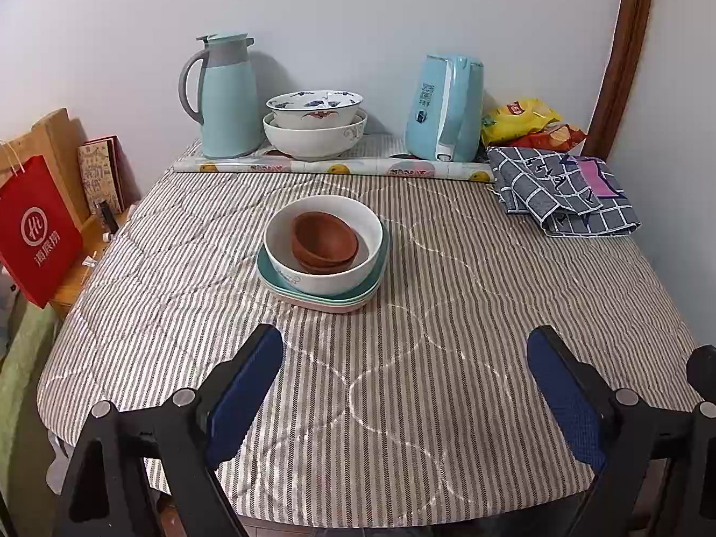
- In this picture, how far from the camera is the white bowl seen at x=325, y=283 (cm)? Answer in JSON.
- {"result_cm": 30.0}
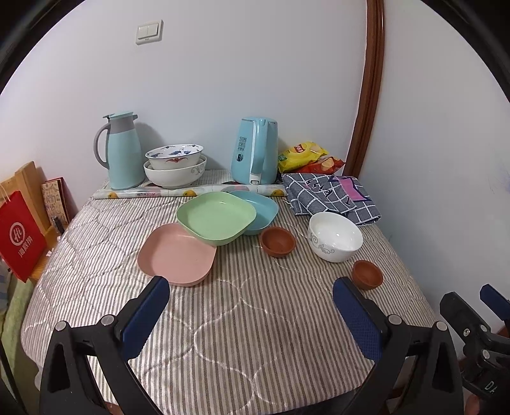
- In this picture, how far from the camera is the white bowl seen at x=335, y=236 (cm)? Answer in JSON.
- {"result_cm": 41.4}
